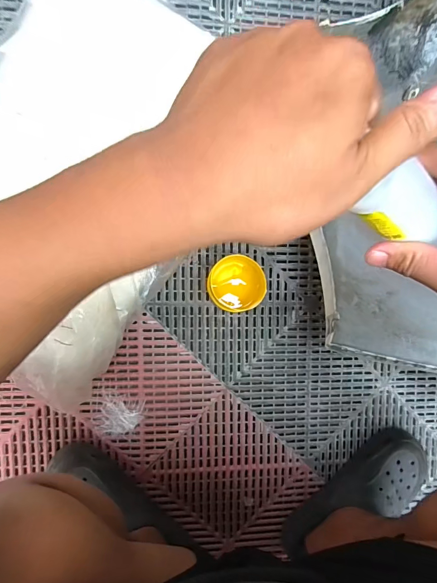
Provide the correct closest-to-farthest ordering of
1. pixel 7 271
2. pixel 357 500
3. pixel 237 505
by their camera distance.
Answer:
pixel 7 271 < pixel 357 500 < pixel 237 505

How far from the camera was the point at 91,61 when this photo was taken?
54.1 cm

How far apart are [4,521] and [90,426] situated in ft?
1.16

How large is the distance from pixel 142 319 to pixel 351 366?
1.201 ft

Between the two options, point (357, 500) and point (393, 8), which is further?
point (393, 8)

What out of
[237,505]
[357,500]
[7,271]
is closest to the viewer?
[7,271]

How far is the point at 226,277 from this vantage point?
1.893 feet

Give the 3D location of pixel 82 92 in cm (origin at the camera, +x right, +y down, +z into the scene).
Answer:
(-18.1, -25.7, 51.6)

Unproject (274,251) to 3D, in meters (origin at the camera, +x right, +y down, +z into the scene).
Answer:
(0.093, -0.059, 0.594)

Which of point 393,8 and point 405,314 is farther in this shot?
point 393,8

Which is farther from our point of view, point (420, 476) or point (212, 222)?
point (420, 476)

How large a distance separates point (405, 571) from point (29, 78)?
708mm

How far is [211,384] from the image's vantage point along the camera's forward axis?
1.879 feet

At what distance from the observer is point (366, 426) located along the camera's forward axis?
0.59 metres

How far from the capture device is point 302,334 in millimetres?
593

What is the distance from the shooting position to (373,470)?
535mm

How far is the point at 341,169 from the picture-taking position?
0.16m

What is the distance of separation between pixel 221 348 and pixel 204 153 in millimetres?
447

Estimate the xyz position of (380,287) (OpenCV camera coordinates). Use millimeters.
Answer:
(237, -1, 516)

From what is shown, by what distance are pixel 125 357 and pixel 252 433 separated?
0.816ft

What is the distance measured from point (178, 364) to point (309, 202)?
0.45 metres

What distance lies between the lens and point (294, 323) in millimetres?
590

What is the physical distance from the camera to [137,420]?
21.29 inches
